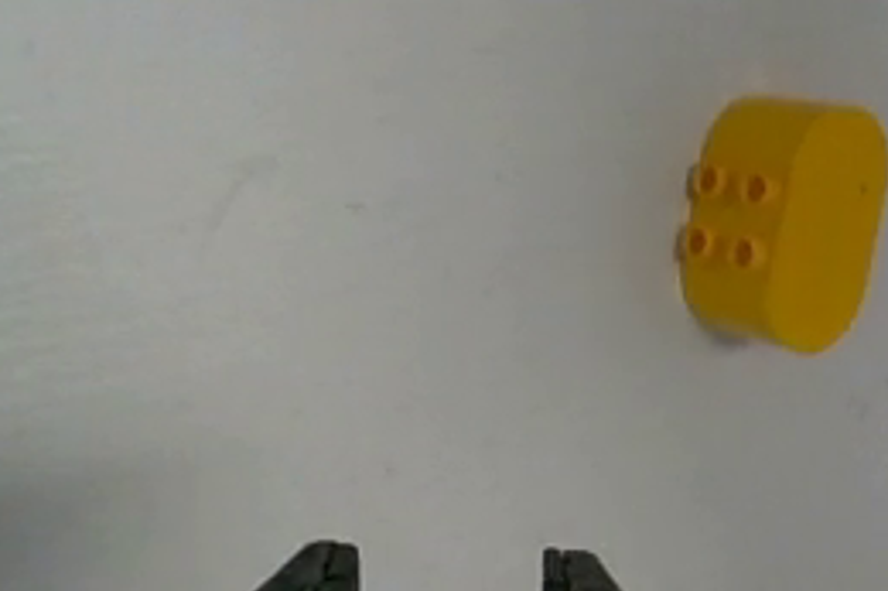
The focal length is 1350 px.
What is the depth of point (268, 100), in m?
0.269
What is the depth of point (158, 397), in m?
0.272
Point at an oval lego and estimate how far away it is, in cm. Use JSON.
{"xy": [783, 220], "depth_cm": 32.9}
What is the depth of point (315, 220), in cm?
28.3
